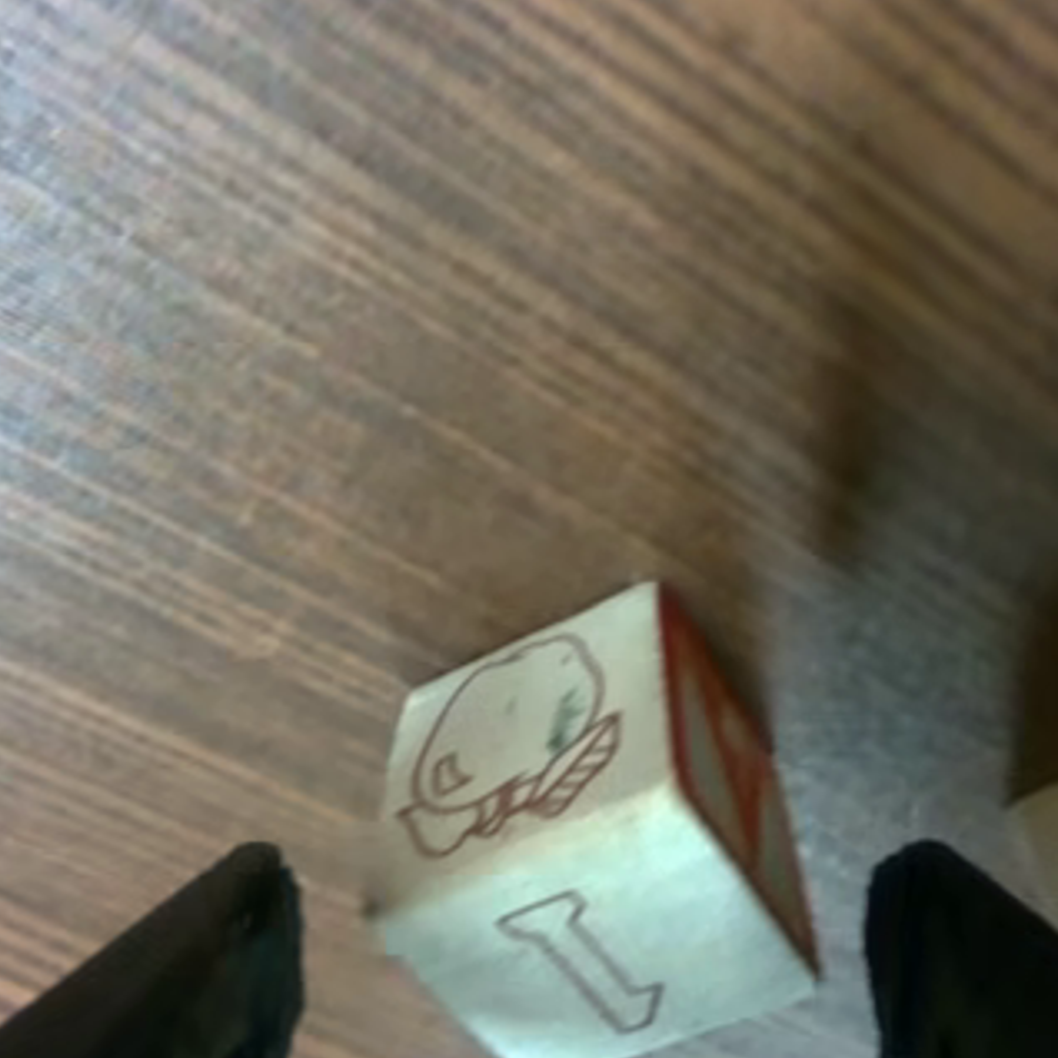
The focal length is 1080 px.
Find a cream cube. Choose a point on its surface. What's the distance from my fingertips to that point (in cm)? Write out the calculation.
Where the fingertips would meet: pixel (593, 901), depth ≈ 9.5 cm
Cream cube: pixel (587, 893), depth ≈ 9.0 cm
Ahead = object depth − fingertip depth = 9.0 − 9.5 = -0.5 cm
Right of the fingertips ≈ 0.0 cm
Down from the fingertips ≈ -0.3 cm
Distance = √(ahead² + right² + down²) = √((-0.5)² + 0.0² + (-0.3)²) = 0.6 cm
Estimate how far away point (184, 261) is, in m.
0.093
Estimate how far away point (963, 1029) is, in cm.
7.8
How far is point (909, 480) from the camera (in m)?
0.103
